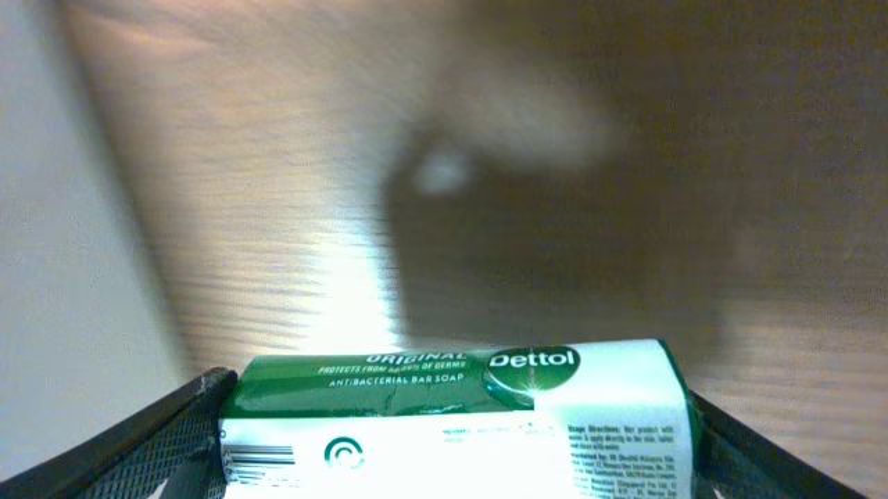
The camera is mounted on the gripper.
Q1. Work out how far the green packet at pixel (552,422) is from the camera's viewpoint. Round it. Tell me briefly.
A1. 3 inches from the camera.

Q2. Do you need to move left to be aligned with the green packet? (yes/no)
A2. No.

